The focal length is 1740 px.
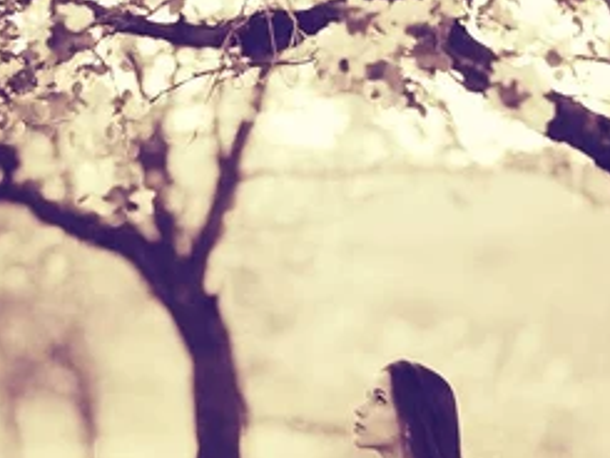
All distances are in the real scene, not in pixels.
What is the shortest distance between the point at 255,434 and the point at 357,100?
4112mm

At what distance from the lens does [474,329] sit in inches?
1096

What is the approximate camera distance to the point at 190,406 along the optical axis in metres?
18.5

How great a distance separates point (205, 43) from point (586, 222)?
15511mm

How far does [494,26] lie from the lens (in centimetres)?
938

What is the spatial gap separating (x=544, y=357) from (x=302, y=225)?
5.88 metres

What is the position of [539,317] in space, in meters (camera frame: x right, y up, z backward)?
(3.59, -1.36, -27.02)

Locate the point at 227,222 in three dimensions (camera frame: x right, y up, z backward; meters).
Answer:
(-0.84, 0.07, -18.96)

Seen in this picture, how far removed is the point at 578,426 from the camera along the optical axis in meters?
26.0

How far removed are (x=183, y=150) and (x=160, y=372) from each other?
13.0 ft

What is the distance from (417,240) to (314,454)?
10.6 feet

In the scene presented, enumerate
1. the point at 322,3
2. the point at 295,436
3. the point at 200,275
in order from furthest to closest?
the point at 295,436 → the point at 200,275 → the point at 322,3

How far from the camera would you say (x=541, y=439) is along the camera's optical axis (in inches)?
967

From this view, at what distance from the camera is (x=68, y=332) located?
1006 inches

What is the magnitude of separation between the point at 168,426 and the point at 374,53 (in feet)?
52.5

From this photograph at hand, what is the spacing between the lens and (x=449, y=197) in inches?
891

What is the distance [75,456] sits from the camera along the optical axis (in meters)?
26.3

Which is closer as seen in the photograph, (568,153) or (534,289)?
(568,153)

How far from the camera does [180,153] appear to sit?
19.8 metres

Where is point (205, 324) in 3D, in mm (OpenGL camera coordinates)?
(-1030, -992, -17980)

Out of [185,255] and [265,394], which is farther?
[265,394]

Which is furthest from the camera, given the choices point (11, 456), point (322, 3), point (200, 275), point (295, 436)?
point (11, 456)

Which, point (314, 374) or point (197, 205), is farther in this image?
point (314, 374)
